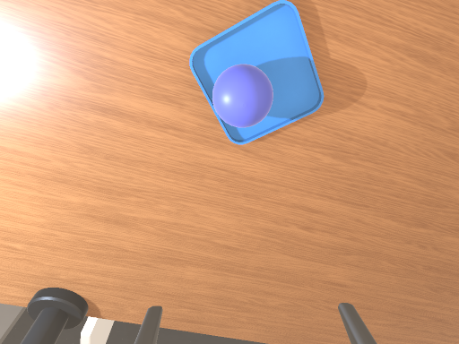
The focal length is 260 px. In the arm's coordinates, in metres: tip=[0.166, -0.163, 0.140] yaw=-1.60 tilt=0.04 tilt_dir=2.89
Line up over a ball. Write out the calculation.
Ball: pixel (242, 95)
Spot straight below the gripper: (235, 125)
Offset right in the picture ≈ 0.004 m
Offset up in the picture ≈ 0.047 m
Picture right, in the arm's axes = (cos(yaw), sin(yaw)) = (cos(-1.60), sin(-1.60)) = (-0.029, -1.000)
Picture up, in the arm's axes = (-sin(yaw), cos(yaw)) = (1.000, -0.029)
Move = offset right * picture right + offset up * picture up = 0.004 * (-0.029, -1.000) + 0.047 * (1.000, -0.029) = (0.047, -0.005) m
Goal = tip + move = (0.166, -0.163) + (0.047, -0.005) = (0.213, -0.168) m
Distance to move = sqrt(0.047^2 + (-0.005)^2) = 0.047 m
Lined up before the move (within 0.02 m)? 0.047 >= 0.02, so no
